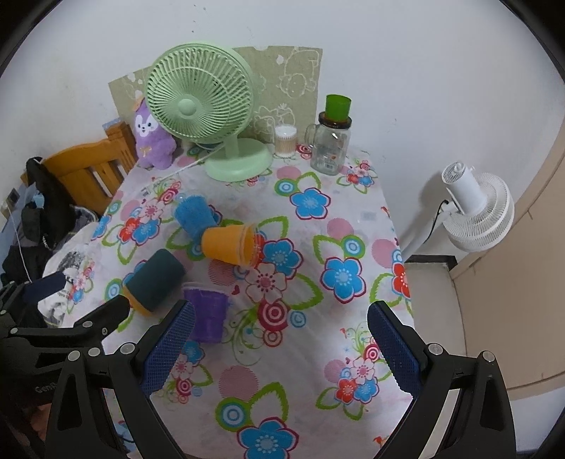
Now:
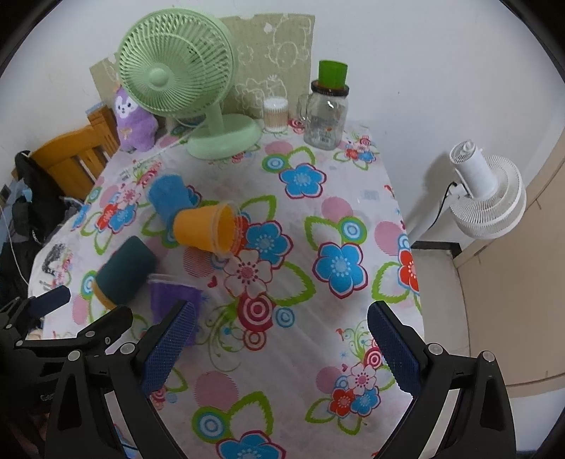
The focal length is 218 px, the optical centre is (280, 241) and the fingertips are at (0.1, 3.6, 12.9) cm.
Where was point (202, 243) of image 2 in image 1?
[228, 257]
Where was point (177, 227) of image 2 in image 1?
[205, 242]
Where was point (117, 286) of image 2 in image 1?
[148, 293]
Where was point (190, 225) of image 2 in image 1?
[217, 241]
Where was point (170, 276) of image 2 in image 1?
[203, 284]
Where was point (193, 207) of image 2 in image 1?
[218, 226]
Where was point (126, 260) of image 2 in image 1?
[156, 270]
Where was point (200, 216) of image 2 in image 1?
[226, 234]
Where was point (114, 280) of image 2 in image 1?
[146, 288]
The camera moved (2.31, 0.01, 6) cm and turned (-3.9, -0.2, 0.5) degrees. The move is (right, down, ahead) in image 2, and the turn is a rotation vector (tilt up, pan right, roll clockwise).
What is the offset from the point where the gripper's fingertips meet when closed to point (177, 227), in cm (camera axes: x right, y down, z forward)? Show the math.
In image 1: (205, 242)
Lens distortion: too large to triangulate
Depth by eye ≈ 28.3 cm
Right of the camera ≈ -14.6 cm
Down from the camera ≈ -2.0 cm
Offset = (right, down, depth) - fingertips = (-14.6, -2.0, 28.3) - (0.1, 3.6, 12.9) = (-14.7, -5.6, 15.4) cm
Is that point where the fingertips would close? no
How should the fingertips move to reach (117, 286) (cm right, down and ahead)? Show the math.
In image 1: (148, 293)
Lens distortion: too large to triangulate
Depth by eye ≈ 23.9 cm
Right of the camera ≈ -23.2 cm
Down from the camera ≈ 6.3 cm
Offset = (right, down, depth) - fingertips = (-23.2, 6.3, 23.9) - (0.1, 3.6, 12.9) = (-23.3, 2.7, 11.0) cm
Is that point where the fingertips would close? no
